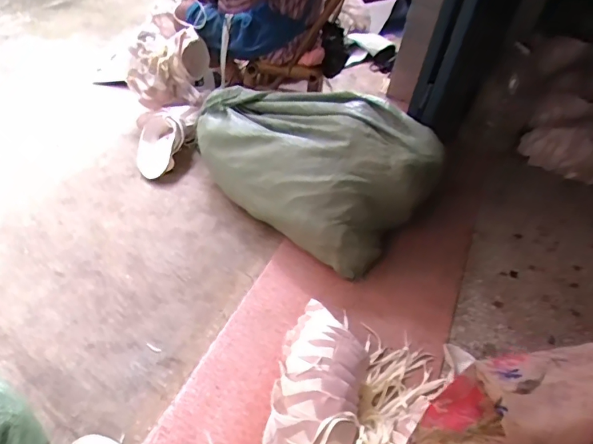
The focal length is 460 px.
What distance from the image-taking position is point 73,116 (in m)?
1.872

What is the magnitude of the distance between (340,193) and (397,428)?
1.823ft

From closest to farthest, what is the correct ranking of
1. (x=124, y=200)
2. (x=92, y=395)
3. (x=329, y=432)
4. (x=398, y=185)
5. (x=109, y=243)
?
(x=329, y=432) < (x=92, y=395) < (x=398, y=185) < (x=109, y=243) < (x=124, y=200)

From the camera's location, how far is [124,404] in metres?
0.947

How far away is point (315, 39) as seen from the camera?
73.05 inches

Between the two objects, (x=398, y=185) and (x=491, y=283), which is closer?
(x=398, y=185)

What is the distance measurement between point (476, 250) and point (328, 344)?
725mm

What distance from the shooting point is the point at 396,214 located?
1.275m

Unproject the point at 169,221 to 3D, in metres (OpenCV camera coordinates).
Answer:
(-0.397, -0.001, 1.435)

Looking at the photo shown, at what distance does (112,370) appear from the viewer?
39.56 inches

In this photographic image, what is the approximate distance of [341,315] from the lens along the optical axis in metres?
1.155

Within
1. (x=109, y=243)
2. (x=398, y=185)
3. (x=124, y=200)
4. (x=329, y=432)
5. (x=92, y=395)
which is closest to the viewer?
(x=329, y=432)

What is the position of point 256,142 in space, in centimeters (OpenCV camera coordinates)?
(-11.1, -22.2, 128.4)

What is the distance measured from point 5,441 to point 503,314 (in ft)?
3.816

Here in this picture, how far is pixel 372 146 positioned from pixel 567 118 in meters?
1.285

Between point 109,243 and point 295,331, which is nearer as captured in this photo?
point 295,331

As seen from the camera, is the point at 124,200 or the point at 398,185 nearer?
the point at 398,185

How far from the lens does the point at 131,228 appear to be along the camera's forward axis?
4.492 feet

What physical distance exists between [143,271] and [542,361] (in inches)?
42.73

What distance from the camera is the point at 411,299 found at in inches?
48.91

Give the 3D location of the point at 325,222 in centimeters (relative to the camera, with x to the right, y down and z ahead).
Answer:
(7.6, 0.2, 118.5)

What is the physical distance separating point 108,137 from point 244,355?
3.561 feet

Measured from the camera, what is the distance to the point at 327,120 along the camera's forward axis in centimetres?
126.4
